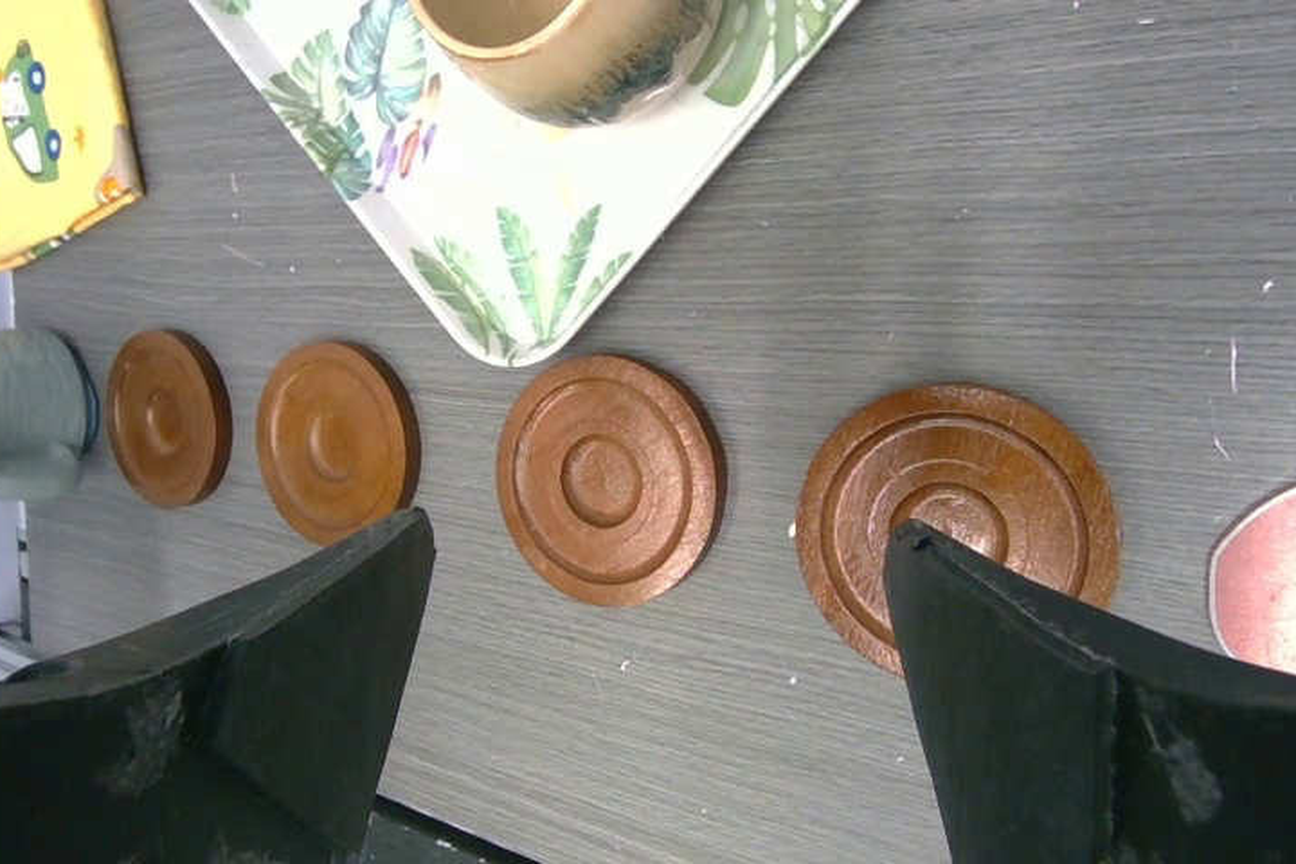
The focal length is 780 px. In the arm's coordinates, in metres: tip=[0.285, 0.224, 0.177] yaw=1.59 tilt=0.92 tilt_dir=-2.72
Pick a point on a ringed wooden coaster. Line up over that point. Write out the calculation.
Ringed wooden coaster: at (951, 458)
Going straight down, the gripper lands at: (850, 471)
Error right in the image ≈ 0.035 m
Error up in the image ≈ 0.006 m
Image right, in the arm's axes = (cos(yaw), sin(yaw)) = (cos(1.59), sin(1.59)) = (-0.019, 1.000)
Image up, in the arm's axes = (-sin(yaw), cos(yaw)) = (-1.000, -0.019)
Move = error right · image right + error up · image up = 0.035 · (-0.019, 1.000) + 0.006 · (-1.000, -0.019) = (-0.007, 0.035) m
Target = tip + move = (0.285, 0.224) + (-0.007, 0.035) = (0.278, 0.259) m
Length of the move = √((-0.007)² + 0.035²) = 0.036 m
Lined up before the move (within 0.02 m)? 0.036 ≥ 0.02, so no
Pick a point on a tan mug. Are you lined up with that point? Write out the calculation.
Tan mug: at (580, 62)
Going straight down, the gripper lands at: (850, 471)
Error right in the image ≈ -0.065 m
Error up in the image ≈ 0.130 m
Image right, in the arm's axes = (cos(yaw), sin(yaw)) = (cos(1.59), sin(1.59)) = (-0.019, 1.000)
Image up, in the arm's axes = (-sin(yaw), cos(yaw)) = (-1.000, -0.019)
Move = error right · image right + error up · image up = -0.065 · (-0.019, 1.000) + 0.130 · (-1.000, -0.019) = (-0.129, -0.067) m
Target = tip + move = (0.285, 0.224) + (-0.129, -0.067) = (0.156, 0.157) m
Length of the move = √((-0.129)² + (-0.067)²) = 0.145 m
Lined up (within 0.02 m)? 0.145 ≥ 0.02, so no
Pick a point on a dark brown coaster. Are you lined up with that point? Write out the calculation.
Dark brown coaster: at (166, 395)
Going straight down, the gripper lands at: (850, 471)
Error right in the image ≈ -0.415 m
Error up in the image ≈ 0.030 m
Image right, in the arm's axes = (cos(yaw), sin(yaw)) = (cos(1.59), sin(1.59)) = (-0.019, 1.000)
Image up, in the arm's axes = (-sin(yaw), cos(yaw)) = (-1.000, -0.019)
Move = error right · image right + error up · image up = -0.415 · (-0.019, 1.000) + 0.030 · (-1.000, -0.019) = (-0.022, -0.416) m
Target = tip + move = (0.285, 0.224) + (-0.022, -0.416) = (0.263, -0.192) m
Length of the move = √((-0.022)² + (-0.416)²) = 0.417 m
Lined up (within 0.02 m)? 0.417 ≥ 0.02, so no
